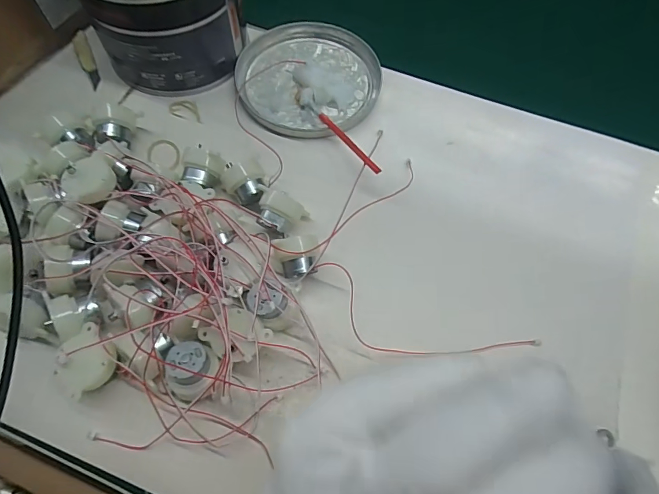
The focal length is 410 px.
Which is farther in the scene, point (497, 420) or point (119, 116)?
point (119, 116)

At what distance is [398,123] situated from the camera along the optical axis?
0.36 meters

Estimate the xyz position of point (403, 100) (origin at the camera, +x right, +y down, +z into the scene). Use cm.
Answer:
(6.7, -13.1, 36.9)

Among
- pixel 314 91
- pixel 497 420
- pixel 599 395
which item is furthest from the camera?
pixel 314 91

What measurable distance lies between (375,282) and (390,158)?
0.11m

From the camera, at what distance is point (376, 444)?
11.9cm

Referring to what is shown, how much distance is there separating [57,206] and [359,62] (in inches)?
11.22

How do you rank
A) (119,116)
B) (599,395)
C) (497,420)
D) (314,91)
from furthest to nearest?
(314,91) → (119,116) → (599,395) → (497,420)

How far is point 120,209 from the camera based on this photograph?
0.28m

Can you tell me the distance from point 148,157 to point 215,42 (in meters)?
0.11

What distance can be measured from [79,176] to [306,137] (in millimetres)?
173

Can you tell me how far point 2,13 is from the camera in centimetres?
33.2

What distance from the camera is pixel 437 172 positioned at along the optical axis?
1.123 ft

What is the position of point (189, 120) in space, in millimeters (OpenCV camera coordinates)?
(-121, -109, 354)

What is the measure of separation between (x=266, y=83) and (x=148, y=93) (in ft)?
0.35

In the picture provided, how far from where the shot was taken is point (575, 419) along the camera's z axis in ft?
0.39

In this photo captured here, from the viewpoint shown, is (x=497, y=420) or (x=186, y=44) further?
(x=186, y=44)

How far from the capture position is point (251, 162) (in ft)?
1.01

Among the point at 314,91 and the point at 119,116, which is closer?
the point at 119,116

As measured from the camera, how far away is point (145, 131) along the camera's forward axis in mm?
346

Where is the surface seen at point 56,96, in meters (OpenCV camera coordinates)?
(-0.239, -0.132, 0.359)

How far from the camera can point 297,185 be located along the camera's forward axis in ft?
1.08

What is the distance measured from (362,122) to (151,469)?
0.32m
